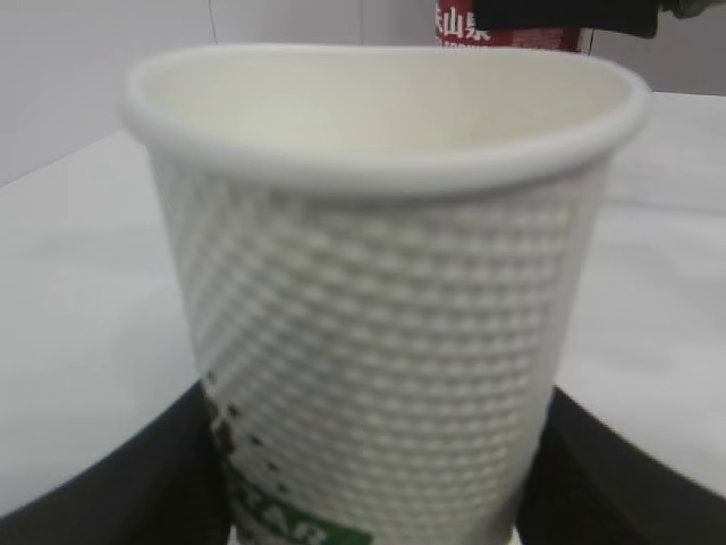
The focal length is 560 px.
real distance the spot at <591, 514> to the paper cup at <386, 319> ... 4cm
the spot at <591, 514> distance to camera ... 7cm
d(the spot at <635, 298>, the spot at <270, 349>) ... 27cm
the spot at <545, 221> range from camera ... 6cm
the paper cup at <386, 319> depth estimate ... 6cm
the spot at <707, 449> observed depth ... 21cm
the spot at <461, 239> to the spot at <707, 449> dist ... 21cm
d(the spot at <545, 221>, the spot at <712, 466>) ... 20cm
